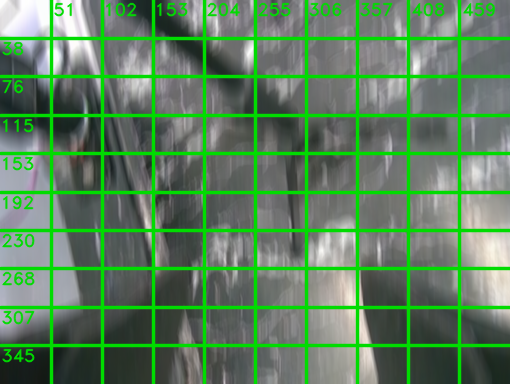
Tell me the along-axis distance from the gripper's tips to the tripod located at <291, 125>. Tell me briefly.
Around 9.4 centimeters forward.

